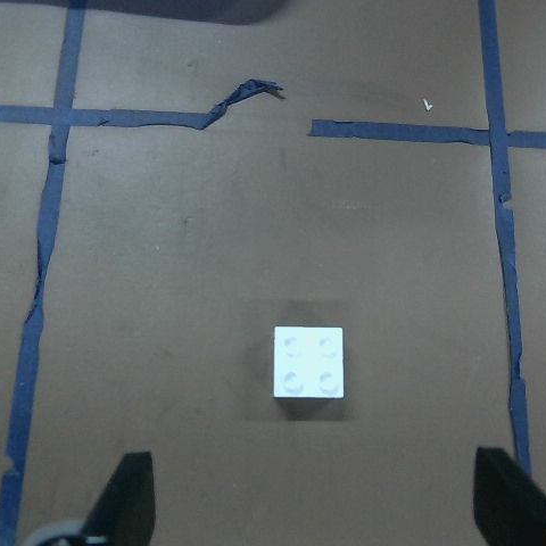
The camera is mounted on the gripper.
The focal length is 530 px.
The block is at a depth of 0.242 metres.
